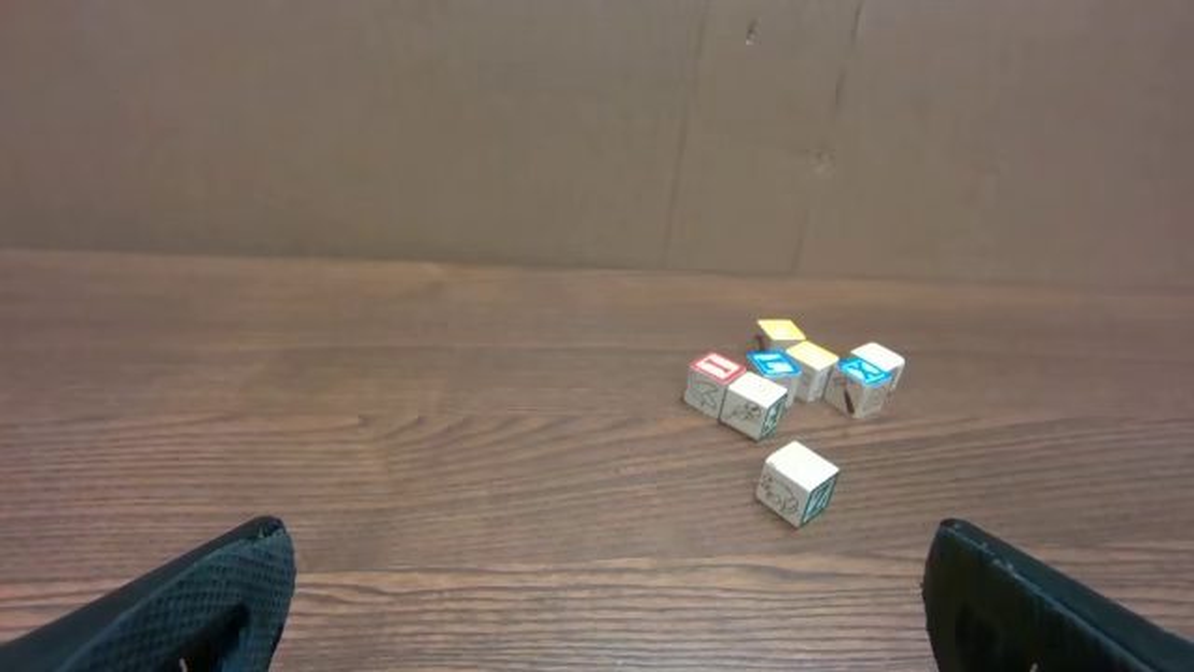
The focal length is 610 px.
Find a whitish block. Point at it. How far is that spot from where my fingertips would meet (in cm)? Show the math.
Where the fingertips would meet: pixel (592, 552), depth ≈ 9.5 cm
Whitish block: pixel (797, 482), depth ≈ 32.7 cm
Ahead = object depth − fingertip depth = 32.7 − 9.5 = 23.2 cm
Right of the fingertips ≈ 10.8 cm
Down from the fingertips ≈ 4.5 cm
Straight-line distance = √(ahead² + right² + down²) = √(23.2² + 10.8² + 4.5²) = 26.0 cm
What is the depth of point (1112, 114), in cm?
60.9
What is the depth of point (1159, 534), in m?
0.355
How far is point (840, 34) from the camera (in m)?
0.547
